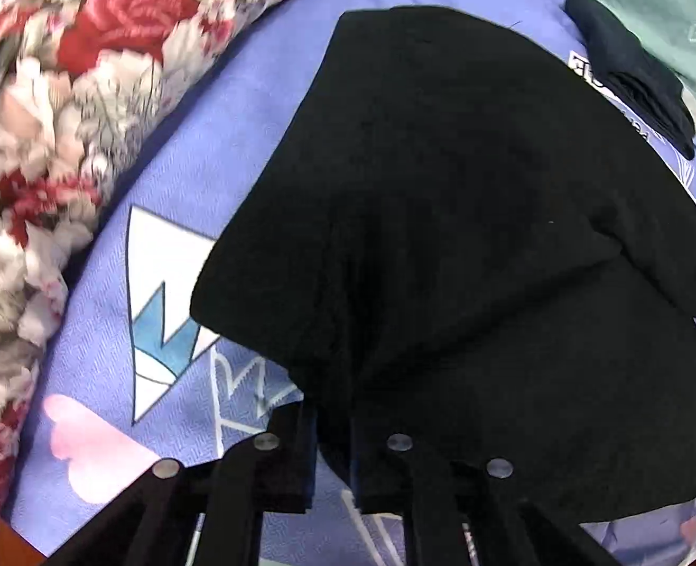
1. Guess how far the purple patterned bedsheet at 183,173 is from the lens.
15.6 cm.
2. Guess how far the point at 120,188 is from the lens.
15.0 cm.
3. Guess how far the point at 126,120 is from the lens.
11.9 cm.
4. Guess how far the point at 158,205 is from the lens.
15.0 cm.
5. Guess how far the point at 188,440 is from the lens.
12.8 cm.
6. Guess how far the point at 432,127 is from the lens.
16.2 cm.
